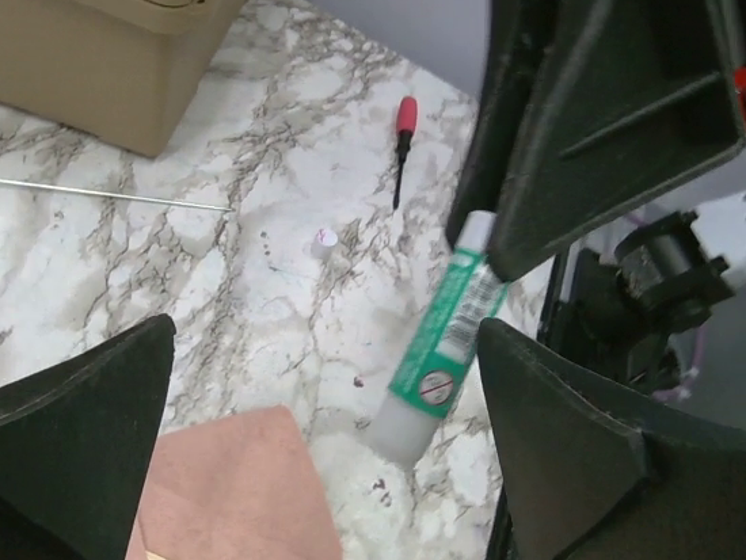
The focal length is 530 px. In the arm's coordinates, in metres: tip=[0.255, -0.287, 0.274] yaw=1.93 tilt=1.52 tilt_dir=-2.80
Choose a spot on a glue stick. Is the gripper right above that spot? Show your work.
Glue stick: pixel (427, 381)
Where the gripper would land: (215, 516)
Offset right in the image ≈ 0.031 m
Offset up in the image ≈ -0.012 m (measured parallel to the ground, though from here the point appears above the landing spot)
Image right, in the arm's axes = (cos(yaw), sin(yaw)) = (cos(1.93), sin(1.93)) = (-0.352, 0.936)
Image up, in the arm's axes = (-sin(yaw), cos(yaw)) = (-0.936, -0.352)
Move = offset right × image right + offset up × image up = 0.031 × (-0.352, 0.936) + (-0.012) × (-0.936, -0.352) = (0.000, 0.033) m
New position = tip + move = (0.255, -0.287) + (0.000, 0.033) = (0.255, -0.254) m
Distance to move = √(0.000² + 0.033²) = 0.033 m
Lined up (within 0.02 m)? 0.033 ≥ 0.02, so no
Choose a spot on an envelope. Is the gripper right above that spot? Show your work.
Envelope: pixel (233, 510)
Where the gripper would land: (215, 516)
Offset right in the image ≈ 0.011 m
Offset up in the image ≈ 0.003 m
Image right, in the arm's axes = (cos(yaw), sin(yaw)) = (cos(1.93), sin(1.93)) = (-0.352, 0.936)
Image up, in the arm's axes = (-sin(yaw), cos(yaw)) = (-0.936, -0.352)
Move = offset right × image right + offset up × image up = 0.011 × (-0.352, 0.936) + 0.003 × (-0.936, -0.352) = (-0.007, 0.009) m
New position = tip + move = (0.255, -0.287) + (-0.007, 0.009) = (0.248, -0.278) m
Distance to move = √((-0.007)² + 0.009²) = 0.011 m
Lined up (within 0.02 m)? 0.011 < 0.02, so yes
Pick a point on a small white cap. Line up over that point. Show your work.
Small white cap: pixel (324, 243)
Where the gripper would land: (215, 516)
Offset right in the image ≈ 0.062 m
Offset up in the image ≈ 0.224 m
Image right, in the arm's axes = (cos(yaw), sin(yaw)) = (cos(1.93), sin(1.93)) = (-0.352, 0.936)
Image up, in the arm's axes = (-sin(yaw), cos(yaw)) = (-0.936, -0.352)
Move = offset right × image right + offset up × image up = 0.062 × (-0.352, 0.936) + 0.224 × (-0.936, -0.352) = (-0.231, -0.021) m
New position = tip + move = (0.255, -0.287) + (-0.231, -0.021) = (0.024, -0.308) m
Distance to move = √((-0.231)² + (-0.021)²) = 0.232 m
Lined up before moving (within 0.02 m)? 0.232 ≥ 0.02, so no
